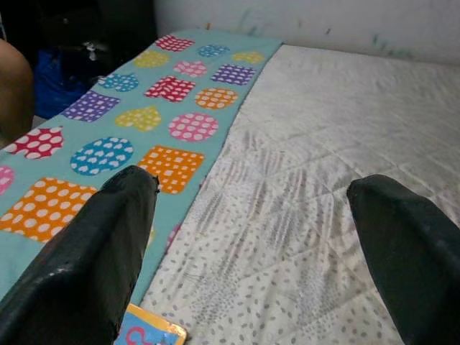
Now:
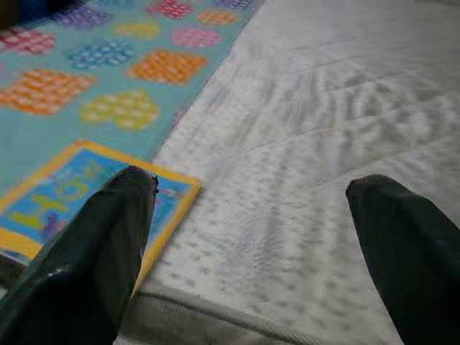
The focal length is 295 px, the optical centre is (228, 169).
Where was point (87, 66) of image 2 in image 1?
[89, 170]
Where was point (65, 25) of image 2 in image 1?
[72, 115]
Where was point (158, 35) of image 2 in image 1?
[157, 125]
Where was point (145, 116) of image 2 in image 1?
hidden
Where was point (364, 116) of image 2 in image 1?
[350, 230]
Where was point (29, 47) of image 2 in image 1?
[37, 147]
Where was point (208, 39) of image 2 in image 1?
[204, 127]
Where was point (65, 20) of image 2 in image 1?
[73, 109]
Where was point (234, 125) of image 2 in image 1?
[223, 248]
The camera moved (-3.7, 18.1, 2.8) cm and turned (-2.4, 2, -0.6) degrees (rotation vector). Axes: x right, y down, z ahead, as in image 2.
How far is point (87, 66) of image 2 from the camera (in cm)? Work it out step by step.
In image 1: (89, 170)
Lens distortion: small
Corrected for the turn = (89, 170) rotated by (2.4, -2, 0.6) degrees = (76, 156)
Disparity in y = 156 - 66 = 90 px
Pixels from centre = 156 - 169 = -13 px
Depth = (focal length × move down - pixels from centre × move ahead) / disparity = (295 × 18.1 - (-13) × 2.8) / 90 = (5339.5 - (-36.4)) / 90 = 5375.9 / 90 = 59.7 cm
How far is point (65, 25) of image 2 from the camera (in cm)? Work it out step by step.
In image 1: (72, 115)
Lens distortion: small
Corrected for the turn = (72, 115) rotated by (2.4, -2, 0.6) degrees = (58, 99)
Disparity in y = 99 - 25 = 74 px
Pixels from centre = 99 - 169 = -70 px
Depth = (focal length × move down - pixels from centre × move ahead) / disparity = (295 × 18.1 - (-70) × 2.8) / 74 = (5339.5 - (-196)) / 74 = 5535.5 / 74 = 74.8 cm
